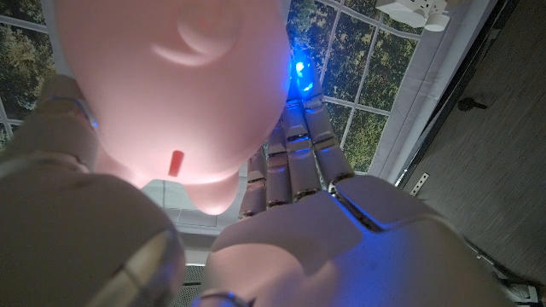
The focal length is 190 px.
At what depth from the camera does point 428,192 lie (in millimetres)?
1417

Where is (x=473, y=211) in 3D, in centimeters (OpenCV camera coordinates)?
(127.6, 30.4, 118.9)

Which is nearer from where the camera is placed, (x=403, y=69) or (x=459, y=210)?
(x=403, y=69)

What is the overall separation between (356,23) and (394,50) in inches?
5.60

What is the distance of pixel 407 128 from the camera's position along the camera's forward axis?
60.1cm

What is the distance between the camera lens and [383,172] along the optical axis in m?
0.670

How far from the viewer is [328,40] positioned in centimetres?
48.7

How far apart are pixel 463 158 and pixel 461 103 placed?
36.2 cm

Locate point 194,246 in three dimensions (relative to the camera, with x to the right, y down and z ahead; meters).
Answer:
(-0.251, 0.276, 0.650)

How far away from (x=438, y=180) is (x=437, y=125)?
380 mm

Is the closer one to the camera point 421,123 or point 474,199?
point 421,123

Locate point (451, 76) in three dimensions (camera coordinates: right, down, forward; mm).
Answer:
(510, -209, 533)

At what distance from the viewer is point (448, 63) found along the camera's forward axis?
0.521 m

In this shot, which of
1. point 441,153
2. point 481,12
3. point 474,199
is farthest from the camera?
point 441,153

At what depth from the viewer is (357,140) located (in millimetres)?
607

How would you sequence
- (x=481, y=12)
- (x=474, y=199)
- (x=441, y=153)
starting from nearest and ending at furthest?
(x=481, y=12) < (x=474, y=199) < (x=441, y=153)

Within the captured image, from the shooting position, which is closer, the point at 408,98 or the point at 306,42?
the point at 306,42

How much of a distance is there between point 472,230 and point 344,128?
1.288 m

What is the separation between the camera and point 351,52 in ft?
1.672

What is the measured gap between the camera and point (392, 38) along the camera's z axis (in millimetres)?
522

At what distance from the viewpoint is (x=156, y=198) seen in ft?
1.875

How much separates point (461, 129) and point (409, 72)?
119.2 cm
